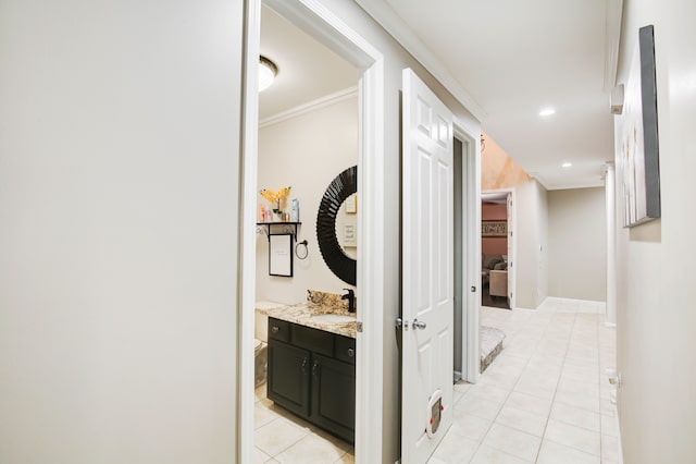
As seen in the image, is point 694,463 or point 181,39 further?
point 181,39

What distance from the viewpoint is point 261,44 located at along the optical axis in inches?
84.2

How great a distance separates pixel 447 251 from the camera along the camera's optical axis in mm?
2195

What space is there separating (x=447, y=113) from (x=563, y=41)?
2.54ft

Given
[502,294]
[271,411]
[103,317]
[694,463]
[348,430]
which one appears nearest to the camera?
[694,463]

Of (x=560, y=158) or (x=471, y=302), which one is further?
(x=560, y=158)

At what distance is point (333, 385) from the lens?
2217mm

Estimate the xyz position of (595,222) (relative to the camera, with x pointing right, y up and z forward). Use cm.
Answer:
(535, 20, 711)

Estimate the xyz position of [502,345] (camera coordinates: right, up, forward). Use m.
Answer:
(1.94, -1.42, 4.11)

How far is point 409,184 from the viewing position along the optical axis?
1.69 m

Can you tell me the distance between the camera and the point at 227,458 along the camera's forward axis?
0.99 meters

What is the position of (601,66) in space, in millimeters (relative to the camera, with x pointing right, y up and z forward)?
(1774, 1151, 2301)

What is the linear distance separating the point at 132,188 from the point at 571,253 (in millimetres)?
8610

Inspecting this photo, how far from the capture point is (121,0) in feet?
2.57

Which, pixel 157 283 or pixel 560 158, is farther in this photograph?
pixel 560 158

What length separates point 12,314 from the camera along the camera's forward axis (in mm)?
640

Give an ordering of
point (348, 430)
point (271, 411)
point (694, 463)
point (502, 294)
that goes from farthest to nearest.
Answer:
1. point (502, 294)
2. point (271, 411)
3. point (348, 430)
4. point (694, 463)

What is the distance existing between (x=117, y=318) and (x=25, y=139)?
42 cm

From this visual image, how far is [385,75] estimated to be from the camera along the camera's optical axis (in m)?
1.75

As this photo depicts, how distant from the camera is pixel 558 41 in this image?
6.61 ft

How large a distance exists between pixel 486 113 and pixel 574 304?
5.72 meters

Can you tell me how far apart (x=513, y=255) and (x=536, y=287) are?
77 centimetres

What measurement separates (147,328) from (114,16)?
0.75 m
